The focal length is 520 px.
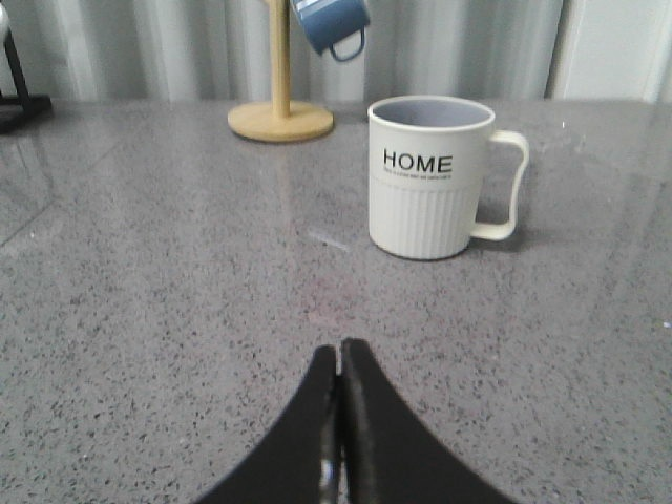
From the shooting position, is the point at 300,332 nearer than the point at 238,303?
Yes

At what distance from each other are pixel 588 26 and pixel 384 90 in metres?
0.28

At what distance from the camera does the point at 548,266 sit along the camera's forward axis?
0.36 m

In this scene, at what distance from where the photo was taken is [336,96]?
0.79m

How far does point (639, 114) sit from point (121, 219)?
0.66 meters

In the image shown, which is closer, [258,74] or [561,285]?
[561,285]

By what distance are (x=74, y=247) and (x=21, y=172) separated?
18.8 cm

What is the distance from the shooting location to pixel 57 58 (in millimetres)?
755

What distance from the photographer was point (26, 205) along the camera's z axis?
44.3 centimetres

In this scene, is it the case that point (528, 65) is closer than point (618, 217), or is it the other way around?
point (618, 217)

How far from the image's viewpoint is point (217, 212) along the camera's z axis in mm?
433

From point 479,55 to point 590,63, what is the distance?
0.15 meters

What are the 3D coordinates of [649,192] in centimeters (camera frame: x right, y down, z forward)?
(28.4, -4.2, 46.8)

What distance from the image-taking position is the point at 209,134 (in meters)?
0.62

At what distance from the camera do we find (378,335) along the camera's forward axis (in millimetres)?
296

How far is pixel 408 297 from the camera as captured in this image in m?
0.33

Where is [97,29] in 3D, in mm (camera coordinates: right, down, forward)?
(-332, -295, 734)

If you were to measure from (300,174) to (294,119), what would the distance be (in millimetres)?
147

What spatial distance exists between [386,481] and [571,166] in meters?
0.53

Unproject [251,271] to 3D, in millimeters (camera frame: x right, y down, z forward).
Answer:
(-56, 22, 354)

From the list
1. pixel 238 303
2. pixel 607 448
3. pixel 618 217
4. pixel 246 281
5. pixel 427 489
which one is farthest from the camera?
pixel 618 217

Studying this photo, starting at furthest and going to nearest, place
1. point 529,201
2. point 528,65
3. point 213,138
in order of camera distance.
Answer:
1. point 528,65
2. point 213,138
3. point 529,201

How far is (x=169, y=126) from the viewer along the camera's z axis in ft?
2.12
